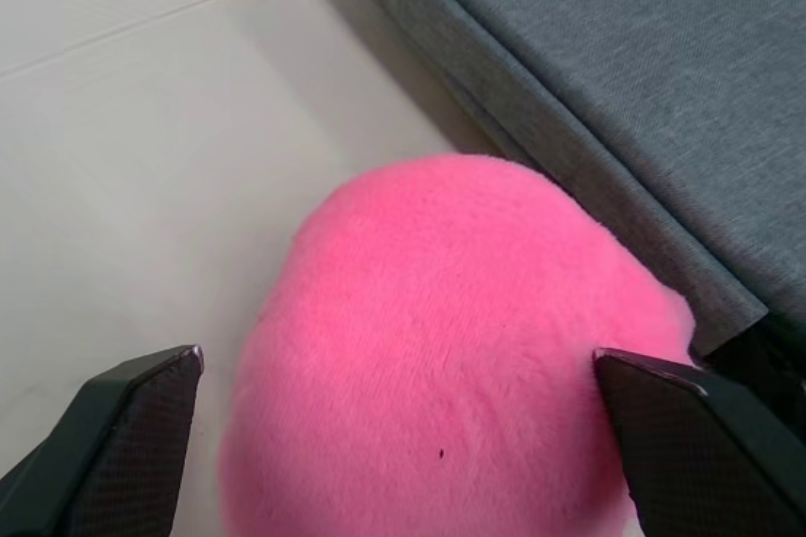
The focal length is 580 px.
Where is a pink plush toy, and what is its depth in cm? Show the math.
Pixel: (422, 464)
Endpoints: (247, 343), (613, 439)
Span in pixels = √((613 − 247)² + (439 − 343)²) = 378 px
True span ≈ 6.2 cm
Distance from the camera = focal length × true span / span in pixels = 580 × 6.2 / 378 = 9.5 cm
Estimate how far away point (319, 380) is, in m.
0.09
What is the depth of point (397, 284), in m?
0.10
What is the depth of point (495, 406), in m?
0.09
